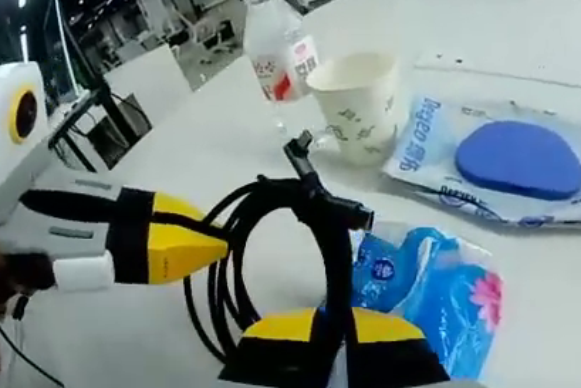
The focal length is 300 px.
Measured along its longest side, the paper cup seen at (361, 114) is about 0.10m.
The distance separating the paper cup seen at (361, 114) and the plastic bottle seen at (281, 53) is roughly 0.09m.
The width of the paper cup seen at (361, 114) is 0.06m.
